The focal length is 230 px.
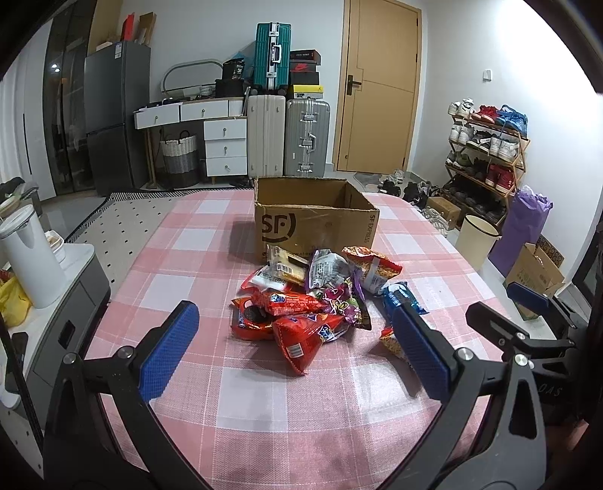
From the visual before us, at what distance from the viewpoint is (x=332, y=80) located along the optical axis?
2456 mm

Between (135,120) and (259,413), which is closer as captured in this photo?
(259,413)

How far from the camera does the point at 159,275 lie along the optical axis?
1.414 ft

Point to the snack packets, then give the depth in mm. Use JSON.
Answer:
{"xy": [324, 296], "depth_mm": 362}

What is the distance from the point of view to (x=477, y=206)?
1698 mm

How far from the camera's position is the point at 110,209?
6.094 feet

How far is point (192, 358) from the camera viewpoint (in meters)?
0.290

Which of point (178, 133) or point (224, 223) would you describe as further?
point (178, 133)

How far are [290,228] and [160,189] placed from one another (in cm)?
245.4

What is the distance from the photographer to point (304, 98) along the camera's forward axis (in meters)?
2.123

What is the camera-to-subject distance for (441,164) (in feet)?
8.241

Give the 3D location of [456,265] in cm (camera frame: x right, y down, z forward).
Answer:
(44.3, 7.8, 52.6)

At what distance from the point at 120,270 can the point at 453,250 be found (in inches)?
68.47

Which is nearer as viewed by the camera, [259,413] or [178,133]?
[259,413]

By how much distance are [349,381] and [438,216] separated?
2.088m

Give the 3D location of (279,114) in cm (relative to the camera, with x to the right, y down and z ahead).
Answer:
(-16.6, -122.0, 208.6)

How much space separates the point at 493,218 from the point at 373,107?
83.25 inches

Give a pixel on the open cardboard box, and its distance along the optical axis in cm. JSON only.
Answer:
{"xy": [313, 226], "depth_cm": 46.2}

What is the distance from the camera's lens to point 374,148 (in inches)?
119.73
